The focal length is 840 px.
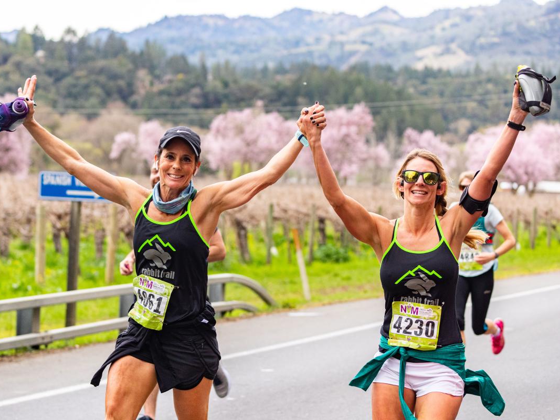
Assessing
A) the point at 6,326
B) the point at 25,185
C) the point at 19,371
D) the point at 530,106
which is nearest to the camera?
the point at 530,106

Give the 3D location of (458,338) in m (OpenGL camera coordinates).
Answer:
(0.93, -0.67, -4.37)

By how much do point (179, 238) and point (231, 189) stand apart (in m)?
0.44

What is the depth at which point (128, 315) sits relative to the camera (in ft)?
14.9

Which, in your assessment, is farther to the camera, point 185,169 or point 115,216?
point 115,216

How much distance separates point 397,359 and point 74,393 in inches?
171

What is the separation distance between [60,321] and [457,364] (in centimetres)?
1013

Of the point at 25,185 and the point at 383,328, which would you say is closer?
the point at 383,328

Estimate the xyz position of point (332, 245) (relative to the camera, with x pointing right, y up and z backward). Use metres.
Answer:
(1.68, -1.13, -26.76)

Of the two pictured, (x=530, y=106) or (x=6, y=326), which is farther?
(x=6, y=326)

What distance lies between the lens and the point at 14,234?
20037 mm

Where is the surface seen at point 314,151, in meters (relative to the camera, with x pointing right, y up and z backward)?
(0.18, 0.29, -4.25)

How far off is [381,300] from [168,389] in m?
11.9

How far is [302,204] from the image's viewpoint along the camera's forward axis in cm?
2623

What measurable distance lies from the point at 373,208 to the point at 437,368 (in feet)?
85.4

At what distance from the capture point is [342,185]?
208 feet

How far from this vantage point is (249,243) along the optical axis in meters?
27.7

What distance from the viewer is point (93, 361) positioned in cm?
934

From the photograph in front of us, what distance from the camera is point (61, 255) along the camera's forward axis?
20.6m

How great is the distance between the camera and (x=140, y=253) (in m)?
4.38

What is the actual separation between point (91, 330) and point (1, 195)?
9671 millimetres

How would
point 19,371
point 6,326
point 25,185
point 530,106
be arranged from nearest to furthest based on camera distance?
point 530,106 → point 19,371 → point 6,326 → point 25,185

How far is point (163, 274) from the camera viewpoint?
436cm
